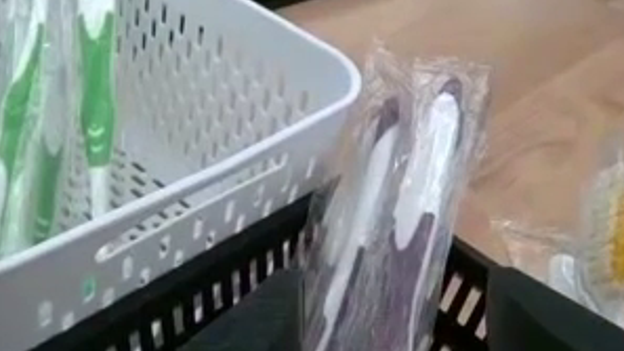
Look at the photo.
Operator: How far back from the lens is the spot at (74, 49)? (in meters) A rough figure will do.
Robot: Its depth is about 0.24 meters.
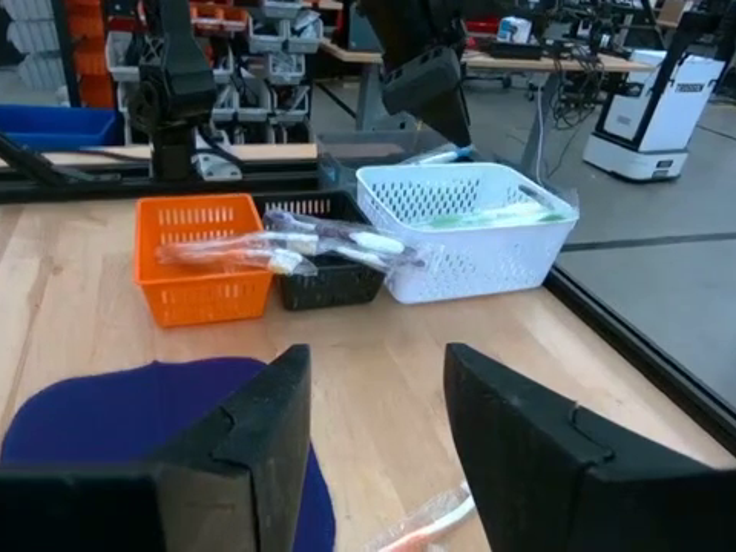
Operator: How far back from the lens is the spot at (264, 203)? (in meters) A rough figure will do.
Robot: Its depth is about 0.53 meters.
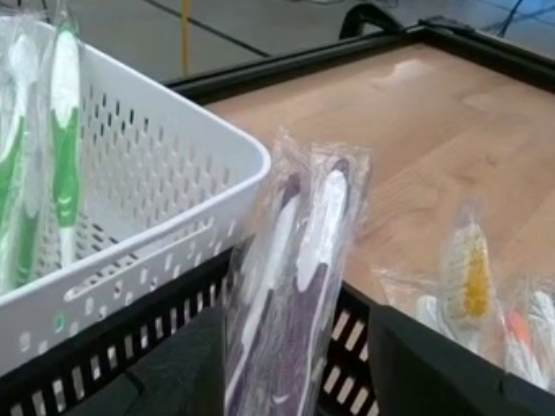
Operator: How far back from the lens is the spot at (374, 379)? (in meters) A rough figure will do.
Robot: Its depth is about 0.10 meters.
